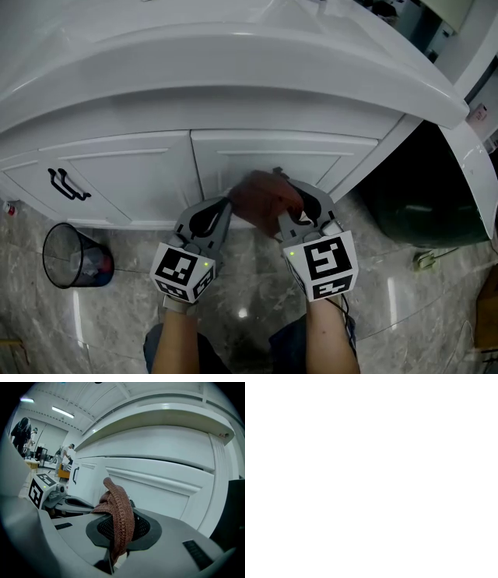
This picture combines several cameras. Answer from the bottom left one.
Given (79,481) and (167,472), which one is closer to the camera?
(167,472)

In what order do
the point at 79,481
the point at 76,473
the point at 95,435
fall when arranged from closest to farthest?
the point at 95,435 < the point at 79,481 < the point at 76,473

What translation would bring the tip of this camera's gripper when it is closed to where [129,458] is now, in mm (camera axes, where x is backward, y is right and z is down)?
(-24, 18, -102)

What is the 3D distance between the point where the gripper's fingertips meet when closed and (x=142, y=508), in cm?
4.4

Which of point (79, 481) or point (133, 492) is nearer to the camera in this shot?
point (133, 492)

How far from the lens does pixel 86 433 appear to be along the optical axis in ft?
7.577

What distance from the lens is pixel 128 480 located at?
13.1cm

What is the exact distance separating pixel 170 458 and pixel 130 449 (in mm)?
93

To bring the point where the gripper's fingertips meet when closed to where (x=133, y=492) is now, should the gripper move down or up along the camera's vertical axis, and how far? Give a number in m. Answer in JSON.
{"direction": "up", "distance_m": 0.026}

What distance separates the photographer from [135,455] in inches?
4.97

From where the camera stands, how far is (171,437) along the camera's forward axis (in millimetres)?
85

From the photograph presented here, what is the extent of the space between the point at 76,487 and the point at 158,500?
0.451 metres

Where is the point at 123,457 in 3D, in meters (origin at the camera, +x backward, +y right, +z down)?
(-0.139, -0.002, -0.054)

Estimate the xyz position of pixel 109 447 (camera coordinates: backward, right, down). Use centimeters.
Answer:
(-17.9, -5.1, -10.9)

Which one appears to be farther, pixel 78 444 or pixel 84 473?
pixel 78 444

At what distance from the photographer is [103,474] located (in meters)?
0.176

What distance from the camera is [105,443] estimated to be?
0.200 metres

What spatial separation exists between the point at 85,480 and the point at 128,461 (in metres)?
0.243

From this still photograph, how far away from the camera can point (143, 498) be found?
0.110 meters

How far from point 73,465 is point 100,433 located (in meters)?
0.514

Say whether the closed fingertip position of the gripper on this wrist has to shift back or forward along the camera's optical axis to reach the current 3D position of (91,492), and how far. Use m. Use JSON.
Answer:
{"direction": "forward", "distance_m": 0.100}

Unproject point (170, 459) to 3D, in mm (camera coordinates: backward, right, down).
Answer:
(-86, 85, -37)

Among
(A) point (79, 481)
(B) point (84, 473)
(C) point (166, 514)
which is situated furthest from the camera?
(A) point (79, 481)

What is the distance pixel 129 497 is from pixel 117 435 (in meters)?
0.204

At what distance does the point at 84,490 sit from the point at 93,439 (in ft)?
0.862

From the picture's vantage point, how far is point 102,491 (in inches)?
6.78

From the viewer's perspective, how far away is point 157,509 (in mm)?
93
